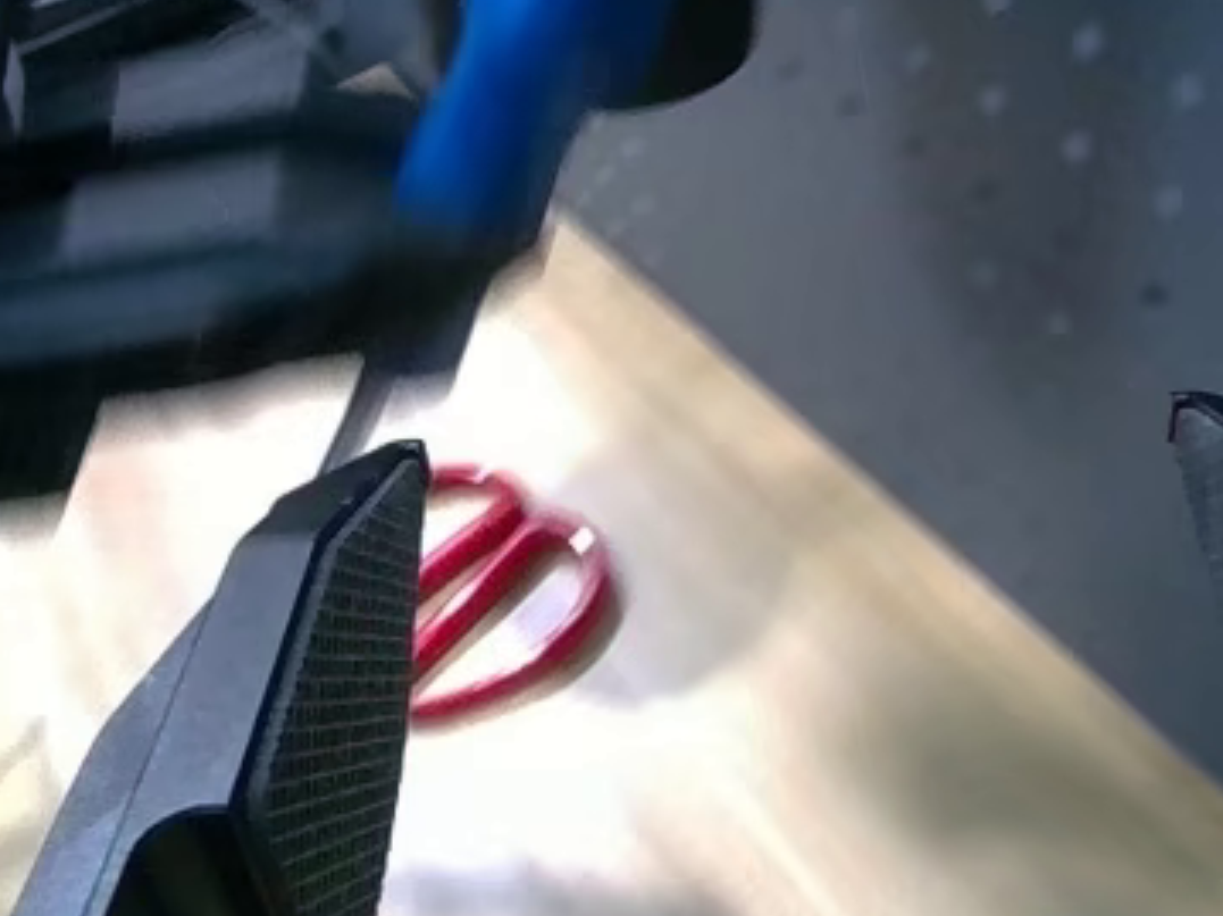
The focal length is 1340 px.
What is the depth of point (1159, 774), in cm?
34.3
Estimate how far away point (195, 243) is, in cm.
17.1
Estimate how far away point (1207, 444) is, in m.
0.12
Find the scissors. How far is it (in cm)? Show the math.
Location: (492, 556)
Edges: (511, 699), (525, 491)
Span in the image = √((525 − 511)² + (699 − 491)²) = 208 px
True span ≈ 6.4 cm
Distance from the camera = focal length × true span ÷ span in the image = 1340 × 6.4 ÷ 208 = 41.2 cm
